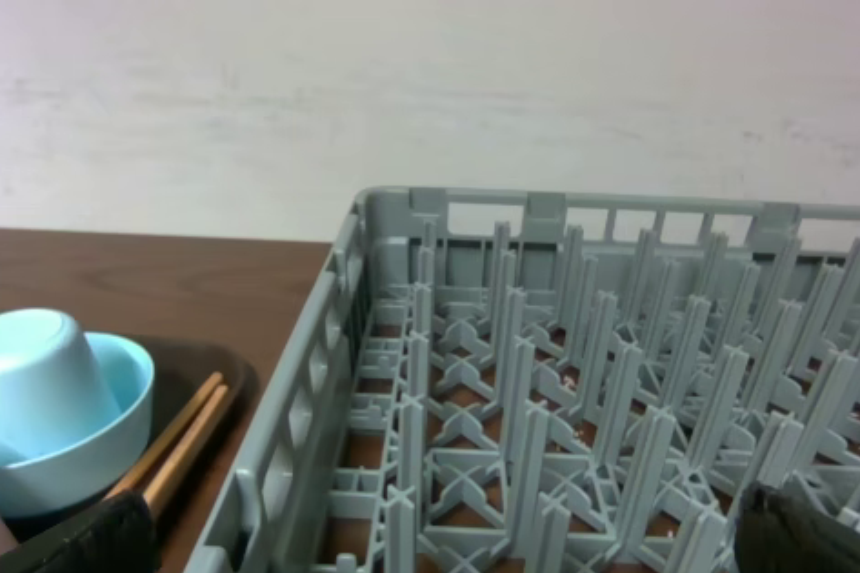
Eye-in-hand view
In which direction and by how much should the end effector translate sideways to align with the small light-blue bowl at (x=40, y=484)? left 190 mm
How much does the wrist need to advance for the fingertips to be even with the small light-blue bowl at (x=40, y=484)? 152 mm
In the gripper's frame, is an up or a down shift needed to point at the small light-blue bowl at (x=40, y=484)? down
